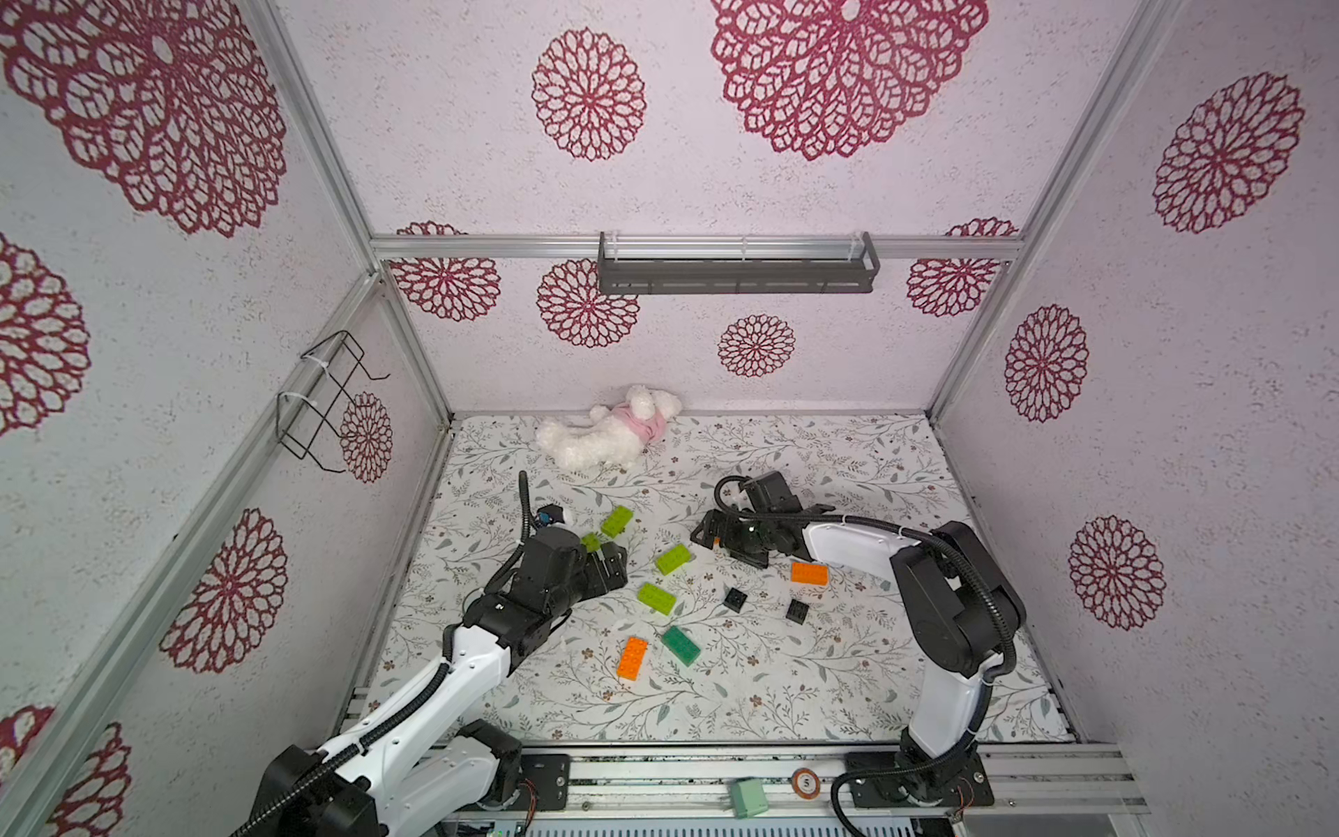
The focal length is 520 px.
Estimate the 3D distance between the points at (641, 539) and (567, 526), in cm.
28.0
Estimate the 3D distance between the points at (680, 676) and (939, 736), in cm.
38.5
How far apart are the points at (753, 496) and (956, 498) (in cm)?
54.8
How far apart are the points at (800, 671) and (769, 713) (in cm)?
8.8
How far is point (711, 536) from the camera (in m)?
0.881
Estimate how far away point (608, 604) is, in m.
0.936
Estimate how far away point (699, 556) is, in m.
0.991
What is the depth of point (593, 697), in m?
0.836
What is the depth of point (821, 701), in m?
0.832
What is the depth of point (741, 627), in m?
0.909
